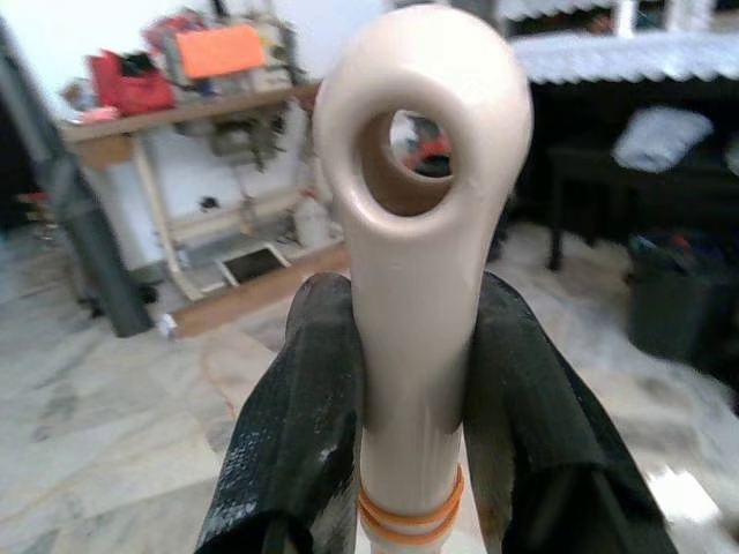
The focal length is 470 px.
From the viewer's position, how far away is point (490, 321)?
0.076 m

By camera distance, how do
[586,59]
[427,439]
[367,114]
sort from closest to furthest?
1. [367,114]
2. [427,439]
3. [586,59]

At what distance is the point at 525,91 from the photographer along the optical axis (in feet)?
0.211

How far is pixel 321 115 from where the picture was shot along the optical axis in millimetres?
64

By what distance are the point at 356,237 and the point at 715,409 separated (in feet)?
4.207

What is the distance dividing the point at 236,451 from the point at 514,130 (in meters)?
0.057

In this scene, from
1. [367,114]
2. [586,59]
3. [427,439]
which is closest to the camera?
[367,114]

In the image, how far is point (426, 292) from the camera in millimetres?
67

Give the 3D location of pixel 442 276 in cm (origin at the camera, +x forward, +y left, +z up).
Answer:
(6.6, -1.0, 0.0)

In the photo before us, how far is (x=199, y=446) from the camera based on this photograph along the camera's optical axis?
44.04 inches

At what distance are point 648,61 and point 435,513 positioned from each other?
4.851 ft

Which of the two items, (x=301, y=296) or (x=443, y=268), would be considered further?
(x=301, y=296)

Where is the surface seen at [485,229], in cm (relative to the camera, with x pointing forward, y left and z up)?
(6.5, -1.6, 0.7)

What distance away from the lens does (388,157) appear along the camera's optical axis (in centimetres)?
7.2

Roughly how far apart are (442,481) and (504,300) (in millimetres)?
41

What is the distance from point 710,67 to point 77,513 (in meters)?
1.805

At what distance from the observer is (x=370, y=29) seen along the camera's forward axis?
64 millimetres

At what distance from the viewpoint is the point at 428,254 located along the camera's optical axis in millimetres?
64

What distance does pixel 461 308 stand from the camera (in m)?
0.070

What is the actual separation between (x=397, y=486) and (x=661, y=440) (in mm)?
1131

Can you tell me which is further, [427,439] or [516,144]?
[427,439]

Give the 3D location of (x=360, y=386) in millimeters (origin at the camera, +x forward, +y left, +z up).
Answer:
(69, 2, -16)

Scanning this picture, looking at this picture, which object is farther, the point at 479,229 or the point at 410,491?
the point at 410,491
